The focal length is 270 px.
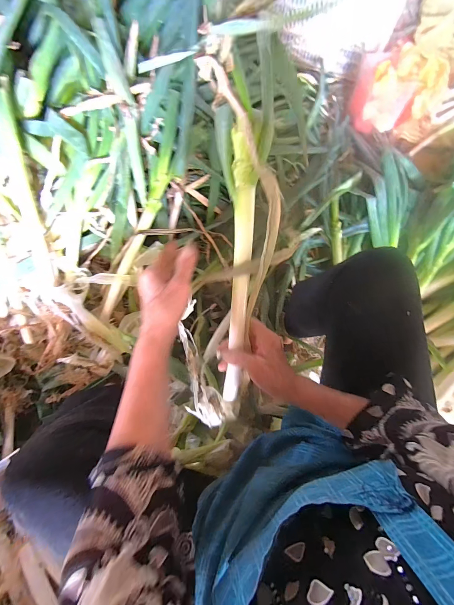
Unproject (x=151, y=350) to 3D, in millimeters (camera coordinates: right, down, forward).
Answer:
(-82, 52, 293)

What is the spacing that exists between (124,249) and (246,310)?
1.235ft

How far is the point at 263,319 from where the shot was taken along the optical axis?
2.168 ft

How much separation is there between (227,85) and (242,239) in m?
0.181

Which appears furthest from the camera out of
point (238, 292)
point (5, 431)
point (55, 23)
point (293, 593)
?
point (5, 431)

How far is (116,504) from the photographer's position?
0.239 m

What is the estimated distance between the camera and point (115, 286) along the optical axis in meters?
0.622

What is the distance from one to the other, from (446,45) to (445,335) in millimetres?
1116

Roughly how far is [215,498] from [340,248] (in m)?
0.684

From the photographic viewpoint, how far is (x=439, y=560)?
0.160 metres

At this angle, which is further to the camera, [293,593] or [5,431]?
[5,431]

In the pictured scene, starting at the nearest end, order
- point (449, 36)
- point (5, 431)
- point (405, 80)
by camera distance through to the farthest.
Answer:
point (5, 431)
point (405, 80)
point (449, 36)

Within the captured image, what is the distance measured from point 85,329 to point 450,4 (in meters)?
1.704

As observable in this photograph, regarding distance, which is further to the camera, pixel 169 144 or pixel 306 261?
pixel 306 261

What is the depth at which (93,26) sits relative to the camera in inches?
21.75

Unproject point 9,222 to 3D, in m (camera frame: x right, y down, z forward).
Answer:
(-0.480, -0.176, 0.594)

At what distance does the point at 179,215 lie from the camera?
0.736 m

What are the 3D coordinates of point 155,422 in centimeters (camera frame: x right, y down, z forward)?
(-7.4, 12.5, 27.9)

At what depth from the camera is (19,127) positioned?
537mm

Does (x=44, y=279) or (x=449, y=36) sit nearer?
(x=44, y=279)

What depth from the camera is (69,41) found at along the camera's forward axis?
538mm

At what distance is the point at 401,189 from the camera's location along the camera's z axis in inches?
31.43

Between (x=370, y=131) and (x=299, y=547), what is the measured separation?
1.101 m
